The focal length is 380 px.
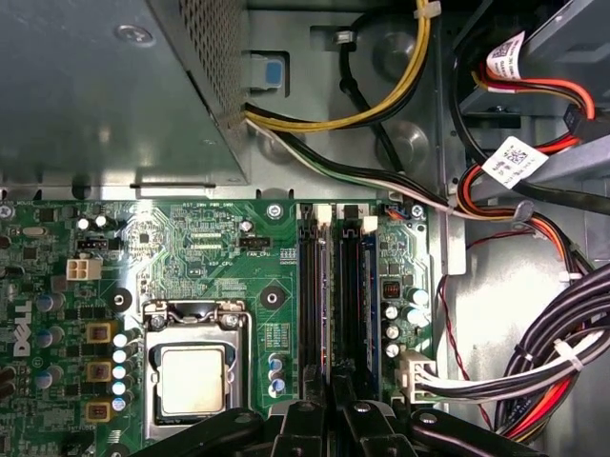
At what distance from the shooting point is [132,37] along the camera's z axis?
0.064 meters

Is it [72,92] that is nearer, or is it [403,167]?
[72,92]

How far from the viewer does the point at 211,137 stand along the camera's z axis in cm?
12.0

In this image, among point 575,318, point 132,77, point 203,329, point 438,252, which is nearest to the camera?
point 132,77

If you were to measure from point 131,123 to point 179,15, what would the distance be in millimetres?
45

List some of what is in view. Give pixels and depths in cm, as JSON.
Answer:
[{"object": "grey power supply", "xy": [106, 87], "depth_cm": 8.2}, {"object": "processor socket", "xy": [192, 376], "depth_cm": 17.8}]

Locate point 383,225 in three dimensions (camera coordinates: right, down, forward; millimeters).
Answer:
(41, -4, 192)

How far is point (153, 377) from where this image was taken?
0.178 metres

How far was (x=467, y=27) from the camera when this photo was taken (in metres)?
0.188

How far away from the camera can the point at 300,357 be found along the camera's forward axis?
17.8 cm

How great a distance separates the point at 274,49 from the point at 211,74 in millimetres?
124

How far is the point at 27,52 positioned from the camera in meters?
0.068

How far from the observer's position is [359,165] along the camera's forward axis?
0.673 ft

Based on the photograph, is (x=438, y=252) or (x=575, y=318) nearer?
(x=575, y=318)

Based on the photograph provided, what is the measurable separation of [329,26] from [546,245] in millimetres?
175

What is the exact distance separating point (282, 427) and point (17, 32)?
10.0 cm

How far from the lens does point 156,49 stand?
6.8 cm

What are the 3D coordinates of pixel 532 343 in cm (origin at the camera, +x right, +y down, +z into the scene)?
(9.0, 4.3, 14.8)
